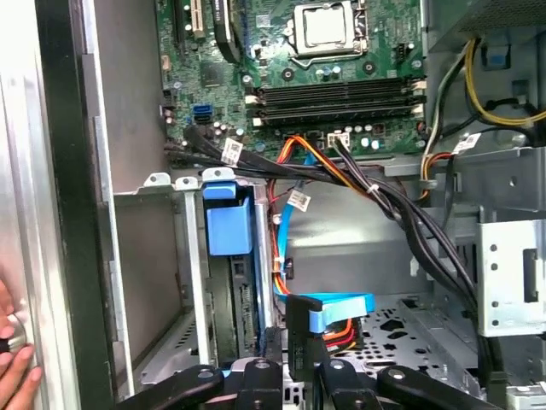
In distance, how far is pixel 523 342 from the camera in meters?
0.19

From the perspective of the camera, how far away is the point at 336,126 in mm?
311

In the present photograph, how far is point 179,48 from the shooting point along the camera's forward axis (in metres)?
0.31

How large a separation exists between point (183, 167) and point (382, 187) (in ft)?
0.60

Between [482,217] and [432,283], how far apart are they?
12.5 cm

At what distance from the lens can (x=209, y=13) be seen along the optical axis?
31.4cm

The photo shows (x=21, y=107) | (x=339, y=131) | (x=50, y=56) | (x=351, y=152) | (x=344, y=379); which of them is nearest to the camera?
(x=344, y=379)

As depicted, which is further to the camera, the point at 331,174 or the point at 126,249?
the point at 331,174

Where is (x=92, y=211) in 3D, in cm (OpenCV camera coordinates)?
(-9.2, 0.1, 17.1)

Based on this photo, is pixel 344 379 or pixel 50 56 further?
pixel 50 56

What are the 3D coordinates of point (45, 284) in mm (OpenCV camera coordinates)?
(-245, 81, 359)

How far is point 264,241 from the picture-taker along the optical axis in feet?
0.65

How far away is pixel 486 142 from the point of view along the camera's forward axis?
0.31 meters

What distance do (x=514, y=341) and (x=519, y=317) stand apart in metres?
0.03

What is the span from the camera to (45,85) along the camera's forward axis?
167 millimetres

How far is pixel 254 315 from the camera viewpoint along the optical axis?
0.20 meters

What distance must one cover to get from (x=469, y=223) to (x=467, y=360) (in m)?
0.15
